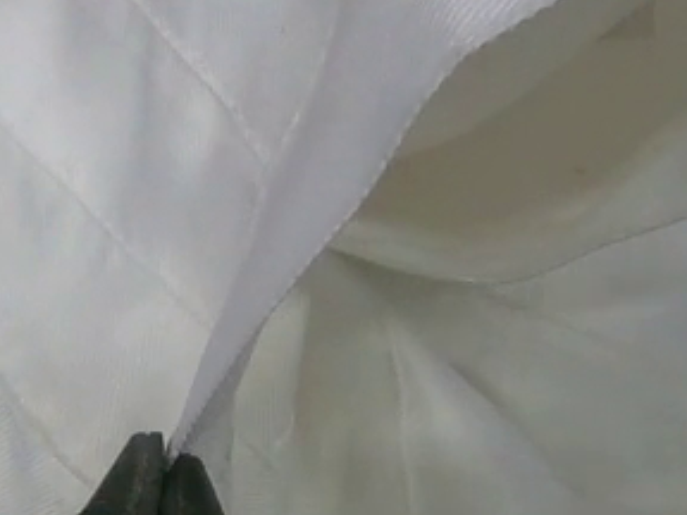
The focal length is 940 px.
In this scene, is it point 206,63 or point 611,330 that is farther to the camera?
point 611,330

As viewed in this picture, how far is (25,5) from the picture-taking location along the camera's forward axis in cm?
19.0

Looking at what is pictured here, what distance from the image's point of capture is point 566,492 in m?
0.20

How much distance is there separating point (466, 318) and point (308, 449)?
0.149 feet

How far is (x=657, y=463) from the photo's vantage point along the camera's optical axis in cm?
20.2

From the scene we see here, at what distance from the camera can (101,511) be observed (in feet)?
0.36

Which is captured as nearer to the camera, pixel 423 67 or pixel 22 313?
pixel 423 67

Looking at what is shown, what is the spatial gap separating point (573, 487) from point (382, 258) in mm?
65

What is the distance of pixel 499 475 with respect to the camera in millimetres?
195

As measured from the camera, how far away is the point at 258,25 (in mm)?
177

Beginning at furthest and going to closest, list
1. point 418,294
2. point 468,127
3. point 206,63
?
point 418,294
point 206,63
point 468,127

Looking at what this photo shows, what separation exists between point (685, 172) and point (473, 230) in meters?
0.04

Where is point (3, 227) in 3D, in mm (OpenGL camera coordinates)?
(-67, 6, -180)

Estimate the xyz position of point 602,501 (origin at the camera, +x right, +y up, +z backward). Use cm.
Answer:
(5.3, -5.1, -19.9)

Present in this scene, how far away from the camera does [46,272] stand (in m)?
0.18

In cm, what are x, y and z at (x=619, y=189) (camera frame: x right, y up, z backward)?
(4.3, 1.0, -15.8)

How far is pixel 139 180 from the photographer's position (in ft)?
0.59

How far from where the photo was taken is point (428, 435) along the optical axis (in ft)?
0.65

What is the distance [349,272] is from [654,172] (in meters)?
0.07

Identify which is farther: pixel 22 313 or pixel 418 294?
pixel 418 294

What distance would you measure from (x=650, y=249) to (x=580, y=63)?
0.08m

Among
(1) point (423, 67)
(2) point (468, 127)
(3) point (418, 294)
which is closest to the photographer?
(1) point (423, 67)

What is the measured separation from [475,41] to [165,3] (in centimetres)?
9.4
